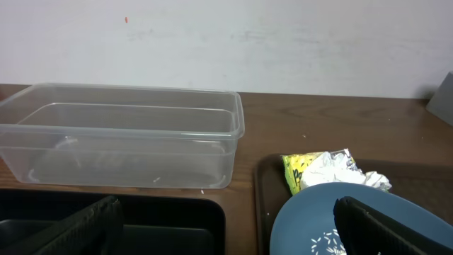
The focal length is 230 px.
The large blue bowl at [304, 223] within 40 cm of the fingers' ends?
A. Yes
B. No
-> A.
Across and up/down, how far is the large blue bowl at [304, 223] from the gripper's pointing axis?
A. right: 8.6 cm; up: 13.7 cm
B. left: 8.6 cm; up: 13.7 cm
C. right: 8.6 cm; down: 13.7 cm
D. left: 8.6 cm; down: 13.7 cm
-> C.
